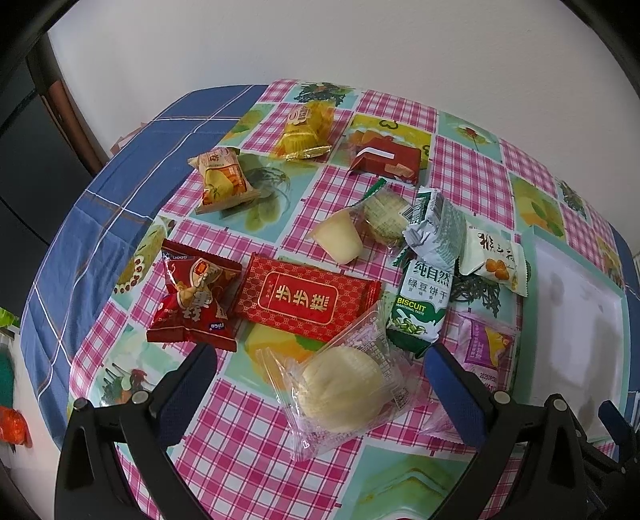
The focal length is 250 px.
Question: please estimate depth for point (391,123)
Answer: 11.5 inches

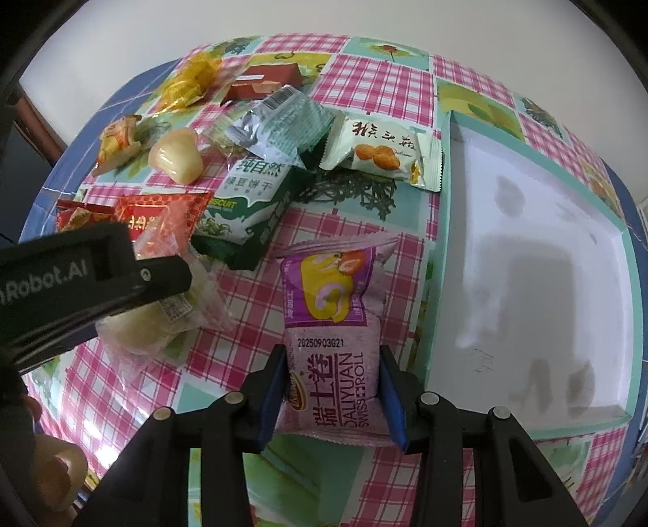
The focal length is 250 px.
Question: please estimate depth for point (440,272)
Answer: 4.6 inches

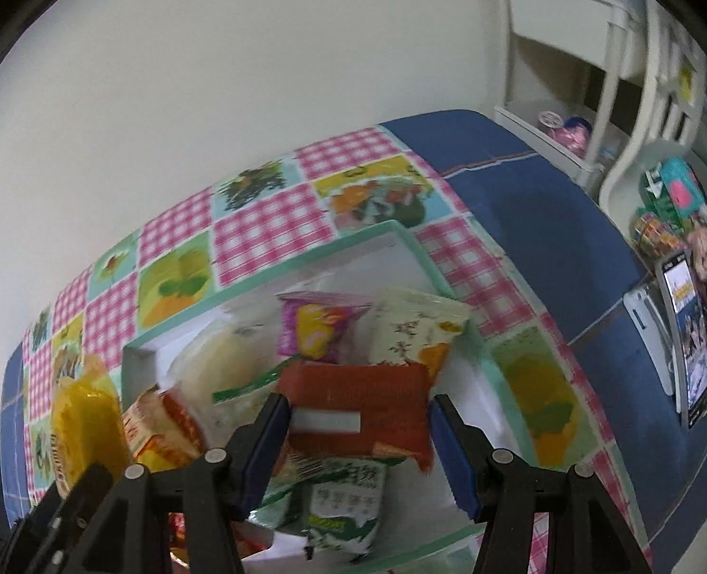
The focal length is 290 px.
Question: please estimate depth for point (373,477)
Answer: 5.5 inches

